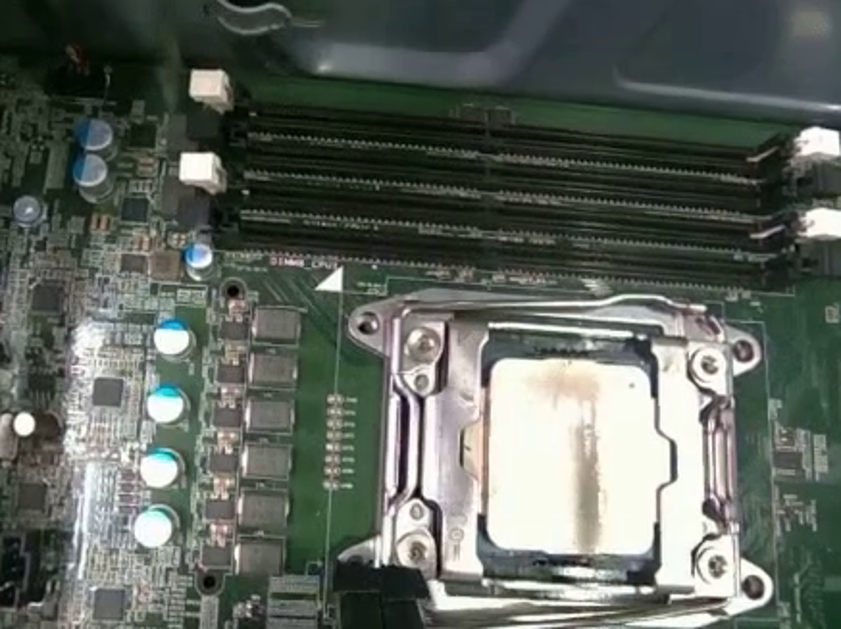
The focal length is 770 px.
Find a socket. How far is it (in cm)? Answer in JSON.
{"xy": [428, 452], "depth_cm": 17.5}
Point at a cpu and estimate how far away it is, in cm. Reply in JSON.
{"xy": [574, 456], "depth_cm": 17.6}
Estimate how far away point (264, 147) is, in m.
0.188
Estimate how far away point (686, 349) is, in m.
0.185
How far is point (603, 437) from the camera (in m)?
0.177
